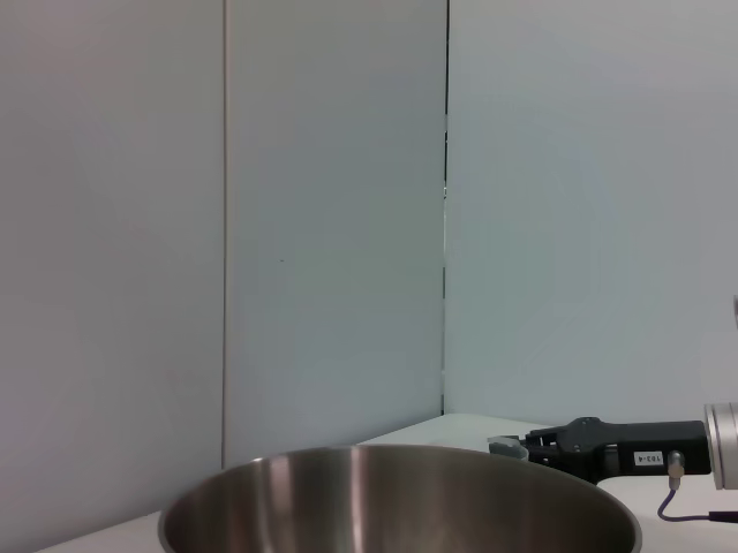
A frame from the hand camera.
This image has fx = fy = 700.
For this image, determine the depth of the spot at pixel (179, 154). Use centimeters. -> 59.4 centimeters
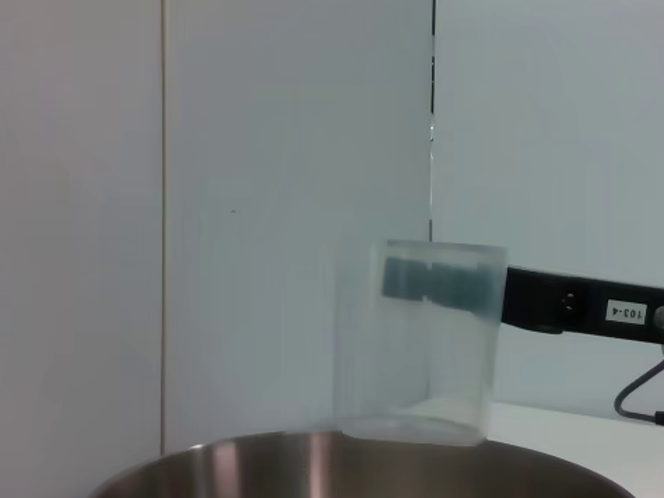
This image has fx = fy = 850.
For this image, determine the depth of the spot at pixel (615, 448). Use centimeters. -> 74.4 centimeters
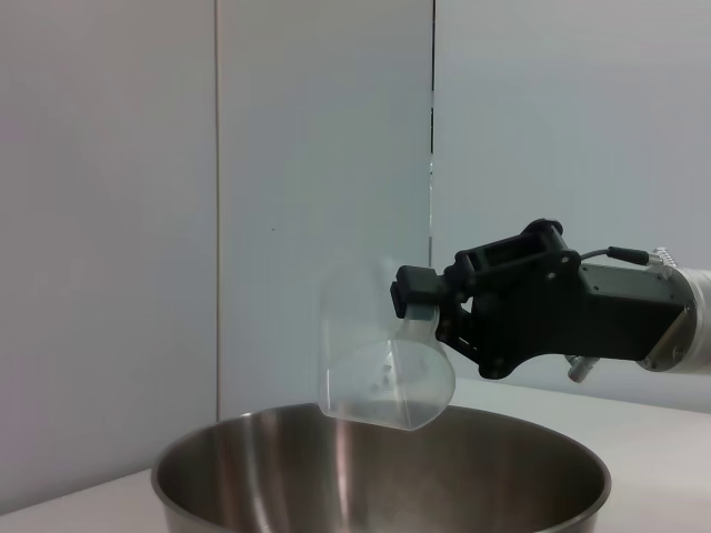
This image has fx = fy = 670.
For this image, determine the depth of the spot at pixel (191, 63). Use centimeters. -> 60.9 centimeters
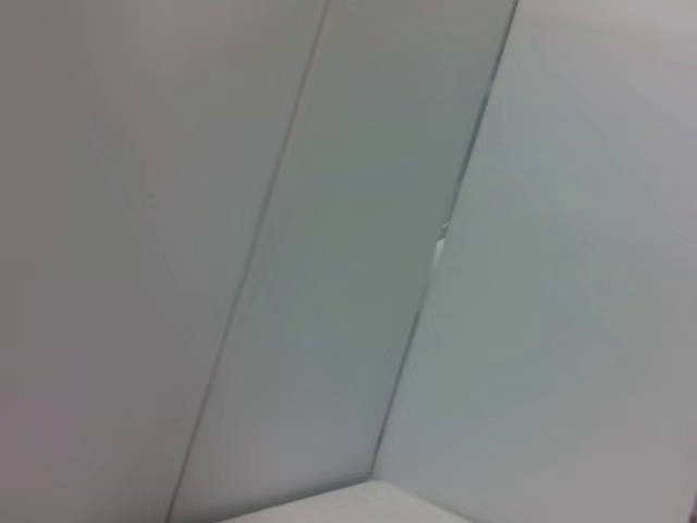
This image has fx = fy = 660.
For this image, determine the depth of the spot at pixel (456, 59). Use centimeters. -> 83.5 centimeters
